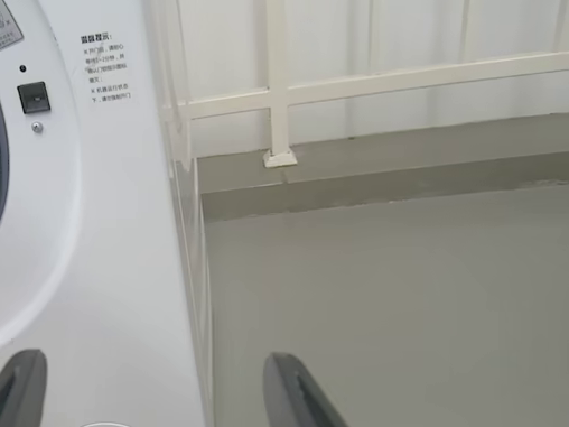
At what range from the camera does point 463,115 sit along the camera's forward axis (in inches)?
54.93

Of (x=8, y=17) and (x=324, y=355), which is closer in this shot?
(x=8, y=17)

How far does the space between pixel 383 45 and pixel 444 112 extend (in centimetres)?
23.4

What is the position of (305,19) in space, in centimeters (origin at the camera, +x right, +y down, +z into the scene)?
(3.3, -38.9, 121.0)

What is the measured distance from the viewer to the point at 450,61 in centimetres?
128.6

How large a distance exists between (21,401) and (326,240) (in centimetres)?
103.7

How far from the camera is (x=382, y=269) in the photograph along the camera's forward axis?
99.5cm

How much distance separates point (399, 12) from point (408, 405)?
0.822 meters

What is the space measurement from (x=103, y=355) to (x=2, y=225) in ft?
0.483

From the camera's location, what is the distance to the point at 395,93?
4.458 feet

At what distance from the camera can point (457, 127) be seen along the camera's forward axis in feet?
4.573

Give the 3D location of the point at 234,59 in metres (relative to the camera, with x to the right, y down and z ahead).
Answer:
(-0.108, -0.320, 1.206)

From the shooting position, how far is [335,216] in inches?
46.87

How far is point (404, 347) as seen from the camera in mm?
808

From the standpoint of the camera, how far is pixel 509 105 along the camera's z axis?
139.7 cm

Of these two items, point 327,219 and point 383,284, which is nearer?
point 383,284

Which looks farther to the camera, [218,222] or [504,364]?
[218,222]

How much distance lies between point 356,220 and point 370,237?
0.073 m

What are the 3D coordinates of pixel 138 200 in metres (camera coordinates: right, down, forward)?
(-0.110, -0.011, 0.412)

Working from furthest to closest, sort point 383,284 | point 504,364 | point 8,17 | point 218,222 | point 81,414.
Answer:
1. point 218,222
2. point 383,284
3. point 504,364
4. point 81,414
5. point 8,17

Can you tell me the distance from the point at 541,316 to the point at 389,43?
644mm

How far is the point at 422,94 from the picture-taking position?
136.6 centimetres

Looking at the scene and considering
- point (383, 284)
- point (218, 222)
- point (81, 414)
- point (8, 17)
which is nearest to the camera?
point (8, 17)
